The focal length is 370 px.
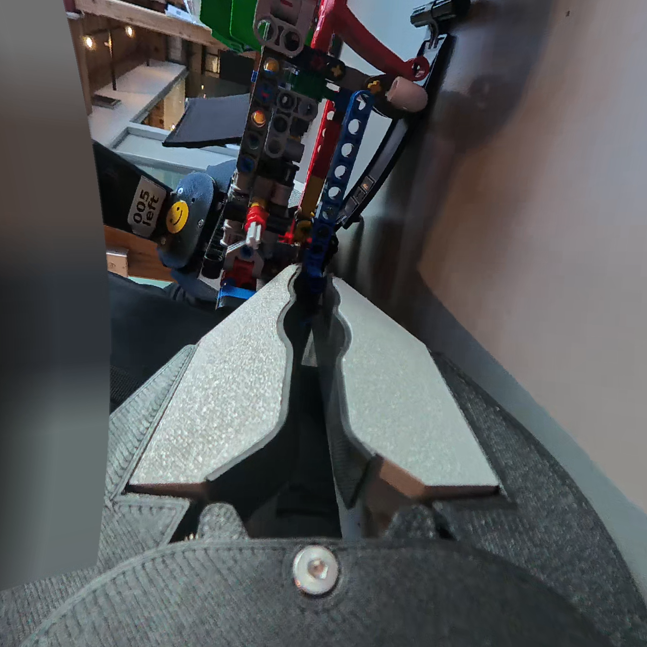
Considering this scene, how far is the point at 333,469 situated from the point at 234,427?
0.490 ft

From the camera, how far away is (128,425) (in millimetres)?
74

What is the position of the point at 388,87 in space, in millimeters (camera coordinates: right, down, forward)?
(23, -83, 130)

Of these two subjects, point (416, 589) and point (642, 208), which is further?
point (642, 208)

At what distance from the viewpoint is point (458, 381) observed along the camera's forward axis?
3.43 inches

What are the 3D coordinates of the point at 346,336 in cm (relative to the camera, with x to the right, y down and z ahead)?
(0.6, 0.3, 10.1)

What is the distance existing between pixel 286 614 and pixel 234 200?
128 mm

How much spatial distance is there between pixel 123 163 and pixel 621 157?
25.8 centimetres

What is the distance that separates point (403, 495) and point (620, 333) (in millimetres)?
50

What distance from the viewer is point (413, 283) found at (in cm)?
15.0

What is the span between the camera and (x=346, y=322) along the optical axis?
10.5 cm

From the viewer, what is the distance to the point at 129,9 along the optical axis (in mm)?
4098

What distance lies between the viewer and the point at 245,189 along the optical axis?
0.444 ft

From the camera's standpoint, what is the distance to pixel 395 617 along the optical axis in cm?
4.7

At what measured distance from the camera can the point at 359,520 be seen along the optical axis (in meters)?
0.171

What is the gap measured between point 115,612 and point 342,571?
28 mm

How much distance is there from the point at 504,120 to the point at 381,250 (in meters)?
0.084

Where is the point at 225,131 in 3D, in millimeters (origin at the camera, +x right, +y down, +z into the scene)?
(-304, -595, 1133)

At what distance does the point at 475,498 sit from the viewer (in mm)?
65
